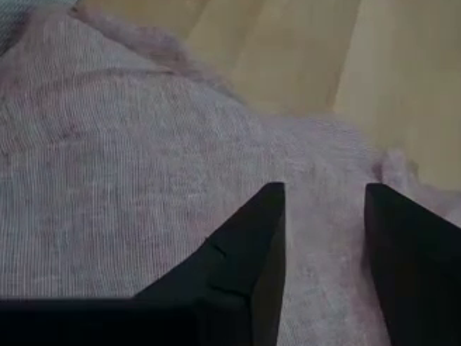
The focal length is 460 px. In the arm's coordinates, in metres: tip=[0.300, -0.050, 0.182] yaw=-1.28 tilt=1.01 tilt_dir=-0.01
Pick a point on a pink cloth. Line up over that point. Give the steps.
Pink cloth: at (86, 220)
Where the gripper would land: (162, 334)
Error right in the image ≈ -0.052 m
Error up in the image ≈ 0.017 m
Image right, in the arm's axes = (cos(yaw), sin(yaw)) = (cos(-1.28), sin(-1.28)) = (0.287, -0.958)
Image up, in the arm's axes = (-sin(yaw), cos(yaw)) = (0.958, 0.287)
Move = error right · image right + error up · image up = -0.052 · (0.287, -0.958) + 0.017 · (0.958, 0.287) = (0.001, 0.055) m
Target = tip + move = (0.300, -0.050) + (0.001, 0.055) = (0.301, 0.005) m
Distance to move = √(0.001² + 0.055²) = 0.055 m
Lined up before moving (within 0.02 m)? 0.055 ≥ 0.02, so no
